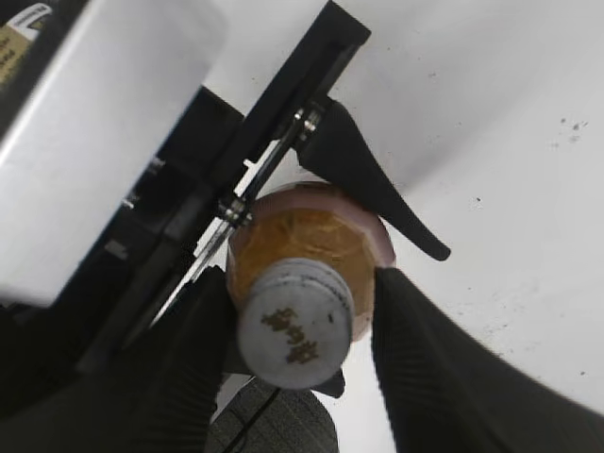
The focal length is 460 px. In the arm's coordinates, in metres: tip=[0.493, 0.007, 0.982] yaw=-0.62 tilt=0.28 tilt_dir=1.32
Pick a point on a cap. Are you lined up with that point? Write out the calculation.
Cap: at (294, 324)
Where the gripper would land: (300, 306)
Error right in the image ~ 0.000 m
Error up in the image ~ -0.001 m
Image right, in the arm's axes = (cos(yaw), sin(yaw)) = (cos(-0.62), sin(-0.62)) = (0.814, -0.581)
Image up, in the arm's axes = (-sin(yaw), cos(yaw)) = (0.581, 0.814)
Move = error right * image right + error up * image up = 0.000 * (0.814, -0.581) + (-0.001) * (0.581, 0.814) = (-0.001, -0.001) m
New position = tip + move = (0.493, 0.007) + (-0.001, -0.001) = (0.492, 0.006) m
Length of the move = sqrt((-0.001)**2 + (-0.001)**2) = 0.001 m
Lined up (within 0.02 m)? 0.001 < 0.02, so yes
